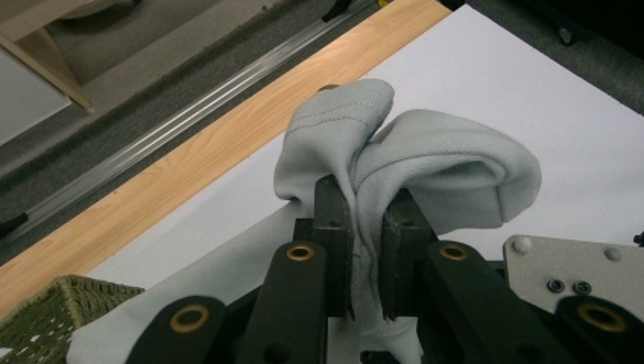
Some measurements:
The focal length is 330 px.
(1) Between the surface at [407, 129] and the surface at [67, 175], which is nearer the lens?
Solution: surface at [407, 129]
(2) If you measured straight from the surface at [356, 187] to the surface at [503, 232] with a ruler, what would you get? Measure in mm.
Solution: 320
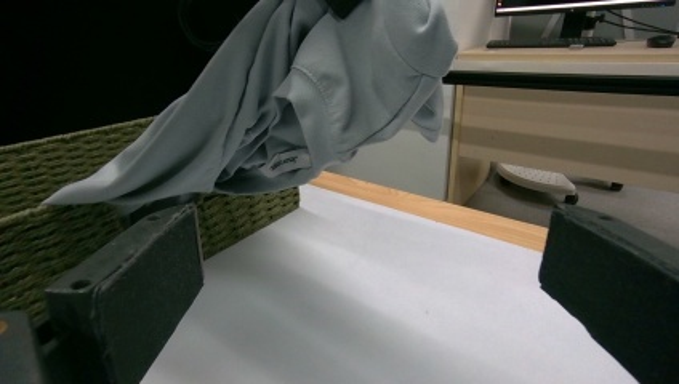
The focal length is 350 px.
(3) Between the surface at [458, 199] and the surface at [266, 292], which is nearer the lens?
Solution: surface at [266, 292]
(4) If you measured straight from the surface at [559, 280] to the surface at [458, 199] with a ruler, what would you get? Measure in mm.
Solution: 1620
